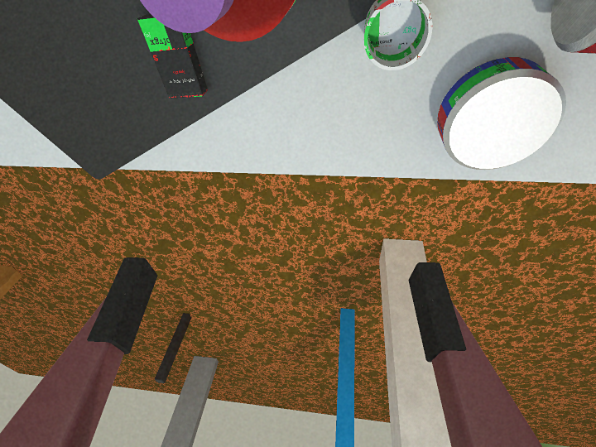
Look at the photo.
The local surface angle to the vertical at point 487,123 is 90 degrees.
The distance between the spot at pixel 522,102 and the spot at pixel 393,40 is 10.6 centimetres.
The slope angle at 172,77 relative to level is 0 degrees.
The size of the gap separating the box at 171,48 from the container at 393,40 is 14.0 centimetres.
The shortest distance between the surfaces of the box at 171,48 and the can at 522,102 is 20.9 centimetres.
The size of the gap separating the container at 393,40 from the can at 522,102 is 4.9 centimetres.
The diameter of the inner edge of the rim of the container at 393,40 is 3.9 centimetres.
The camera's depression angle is 45 degrees.
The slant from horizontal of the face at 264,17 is 63 degrees.
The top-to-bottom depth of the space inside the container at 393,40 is 2.6 centimetres.
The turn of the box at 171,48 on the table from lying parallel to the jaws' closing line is 84 degrees.
